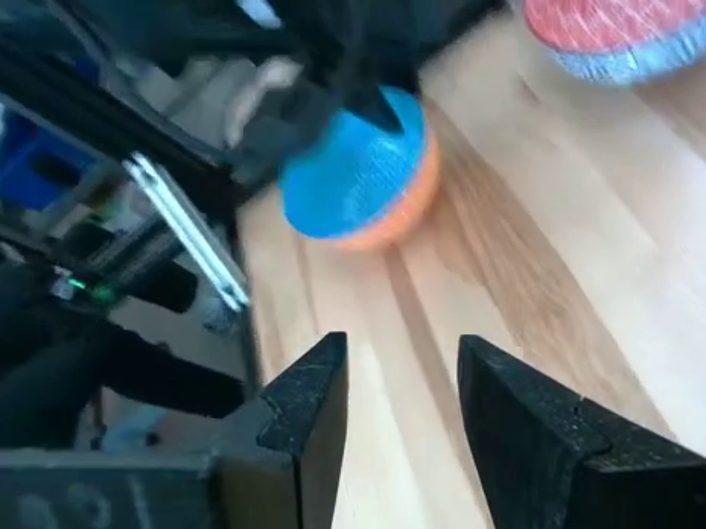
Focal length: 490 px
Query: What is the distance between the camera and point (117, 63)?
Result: 38.2 centimeters
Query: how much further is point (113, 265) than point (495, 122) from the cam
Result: 23.3 centimeters
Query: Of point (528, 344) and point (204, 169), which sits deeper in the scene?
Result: point (204, 169)
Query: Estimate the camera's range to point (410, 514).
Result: 28.6 centimeters
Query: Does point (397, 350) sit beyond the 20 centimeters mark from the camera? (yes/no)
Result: yes
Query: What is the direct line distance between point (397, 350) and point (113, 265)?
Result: 41.8 centimeters
